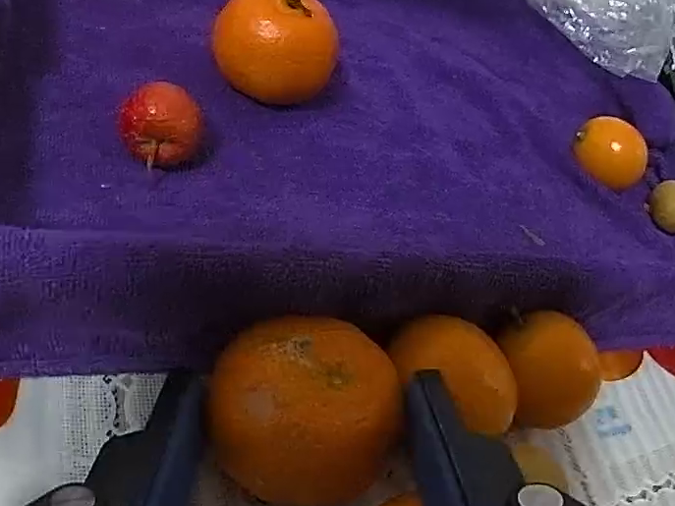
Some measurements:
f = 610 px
The small dark reddish fruit located at 157,120: how wide (cm)?
2.4 centimeters
If you measured from the camera, would the purple towel or the small dark reddish fruit located at 157,120 be closer?
The purple towel
Taking depth into account, what's the distance between the small dark reddish fruit located at 157,120 and the purple towel located at 10,244 (cm)?
6.8 centimeters
